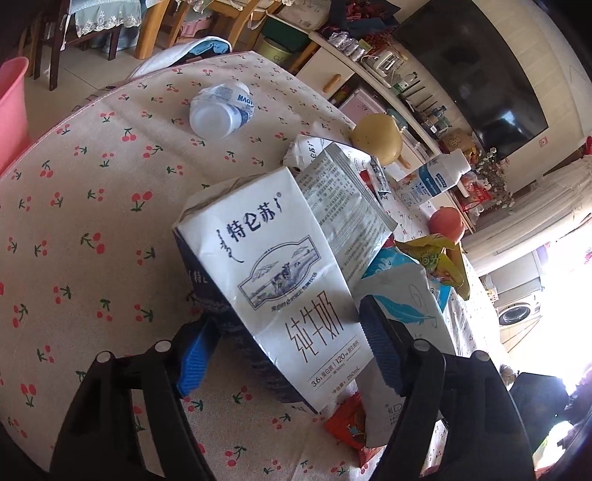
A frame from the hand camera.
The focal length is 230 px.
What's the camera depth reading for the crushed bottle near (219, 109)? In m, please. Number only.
0.151
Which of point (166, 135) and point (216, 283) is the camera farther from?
point (166, 135)
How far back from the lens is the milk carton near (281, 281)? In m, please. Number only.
0.091
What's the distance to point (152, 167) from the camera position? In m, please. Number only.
0.135
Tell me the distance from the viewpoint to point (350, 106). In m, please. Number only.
1.086
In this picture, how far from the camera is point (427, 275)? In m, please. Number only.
0.210
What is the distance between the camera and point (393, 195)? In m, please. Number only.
0.332
